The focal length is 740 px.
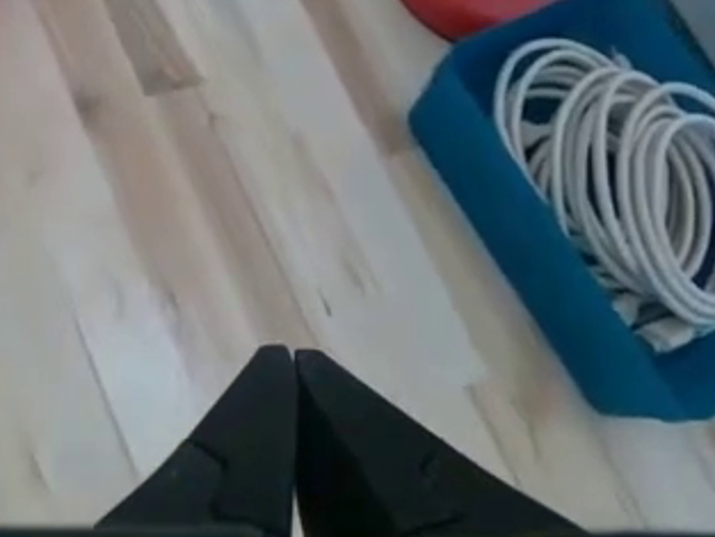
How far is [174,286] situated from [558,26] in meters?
0.316

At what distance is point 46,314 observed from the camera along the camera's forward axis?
369 mm

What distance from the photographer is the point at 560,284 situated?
0.465m

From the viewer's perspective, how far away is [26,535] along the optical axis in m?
0.034

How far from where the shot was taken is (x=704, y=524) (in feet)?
1.665

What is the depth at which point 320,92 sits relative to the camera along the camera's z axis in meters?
0.488

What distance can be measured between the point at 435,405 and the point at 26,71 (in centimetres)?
31.0

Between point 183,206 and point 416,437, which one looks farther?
point 183,206

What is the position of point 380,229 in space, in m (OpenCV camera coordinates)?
(0.012, -0.024, 0.474)

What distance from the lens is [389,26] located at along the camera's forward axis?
531 millimetres

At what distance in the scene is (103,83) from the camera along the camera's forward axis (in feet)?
1.391

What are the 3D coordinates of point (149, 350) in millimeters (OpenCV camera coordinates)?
(-112, 44, 388)

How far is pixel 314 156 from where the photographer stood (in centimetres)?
47.0

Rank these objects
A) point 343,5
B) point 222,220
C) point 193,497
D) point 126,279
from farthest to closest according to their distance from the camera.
1. point 343,5
2. point 222,220
3. point 126,279
4. point 193,497

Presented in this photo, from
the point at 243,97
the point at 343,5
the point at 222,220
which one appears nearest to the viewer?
the point at 222,220

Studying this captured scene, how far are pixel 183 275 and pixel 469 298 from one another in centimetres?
18.3

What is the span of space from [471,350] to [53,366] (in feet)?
0.819

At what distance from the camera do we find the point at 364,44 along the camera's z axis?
1.694 feet

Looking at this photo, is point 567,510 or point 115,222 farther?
point 567,510

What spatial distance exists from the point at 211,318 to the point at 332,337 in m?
0.073

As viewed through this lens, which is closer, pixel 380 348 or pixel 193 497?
pixel 193 497

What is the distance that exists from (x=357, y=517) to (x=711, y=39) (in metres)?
2.407

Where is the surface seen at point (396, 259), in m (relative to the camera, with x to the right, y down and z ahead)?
(0.022, -0.006, 0.472)
